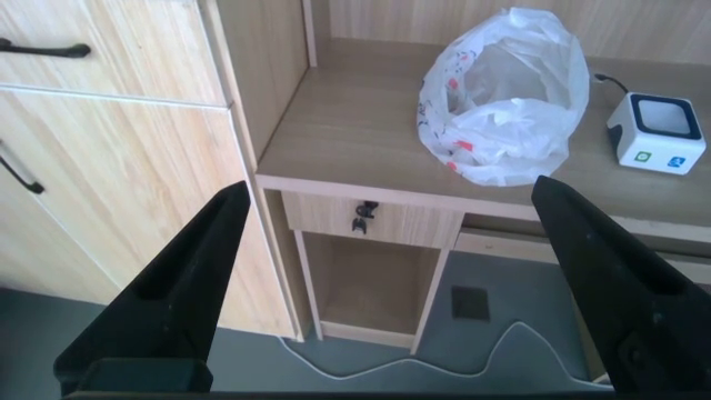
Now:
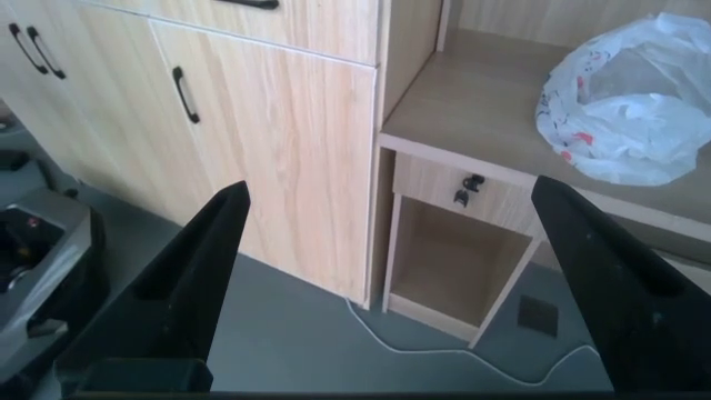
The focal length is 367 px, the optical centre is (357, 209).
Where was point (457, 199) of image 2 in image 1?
[355, 227]
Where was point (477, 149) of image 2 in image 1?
[363, 174]
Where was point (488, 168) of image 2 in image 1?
[378, 193]
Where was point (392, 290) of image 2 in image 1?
[322, 318]
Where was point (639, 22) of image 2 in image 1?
[495, 18]
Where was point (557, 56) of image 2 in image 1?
[431, 56]
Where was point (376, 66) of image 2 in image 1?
[228, 105]
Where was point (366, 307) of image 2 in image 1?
[300, 340]
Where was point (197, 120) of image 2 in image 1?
[40, 190]
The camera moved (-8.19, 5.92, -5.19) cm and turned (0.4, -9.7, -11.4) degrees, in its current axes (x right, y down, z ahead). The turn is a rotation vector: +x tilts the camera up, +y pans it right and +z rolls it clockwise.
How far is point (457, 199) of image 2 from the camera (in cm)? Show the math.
In image 1: (355, 227)
Lens distortion: small
Corrected for the turn = (355, 227) rotated by (-0.4, 9.7, 11.4) degrees = (413, 235)
Disparity in x = 413 - 457 = -44 px
Pixels from centre = 413 - 357 = 56 px
Depth = (focal length * move right - pixels from centre * move ahead) / disparity = (367 * (-8.19) - 56 * (-5.19)) / (-44) = (-3005.73 - (-290.64)) / (-44) = -2715.09 / (-44) = 61.7 cm
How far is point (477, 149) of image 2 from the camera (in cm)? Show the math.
In image 1: (363, 174)
Lens distortion: small
Corrected for the turn = (363, 174) rotated by (-0.4, 9.7, 11.4) degrees = (432, 184)
Disparity in x = 432 - 477 = -45 px
Pixels from centre = 432 - 357 = 75 px
Depth = (focal length * move right - pixels from centre * move ahead) / disparity = (367 * (-8.19) - 75 * (-5.19)) / (-45) = (-3005.73 - (-389.25)) / (-45) = -2616.48 / (-45) = 58.1 cm
